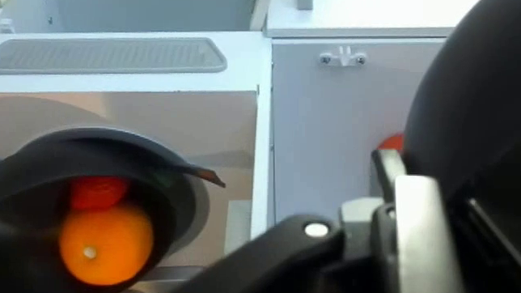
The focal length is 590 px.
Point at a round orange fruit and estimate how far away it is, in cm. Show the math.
Position in the image: (104, 235)
Opposite edges: (60, 252), (153, 239)
Size in pixels = √((153 - 60)² + (252 - 239)²) = 94 px
Physical size ≈ 7.2 cm
Depth = focal length × physical size / size in pixels = 590 × 7.2 / 94 = 45.2 cm
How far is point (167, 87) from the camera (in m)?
0.43
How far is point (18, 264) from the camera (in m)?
0.48
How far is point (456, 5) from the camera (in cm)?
52.8
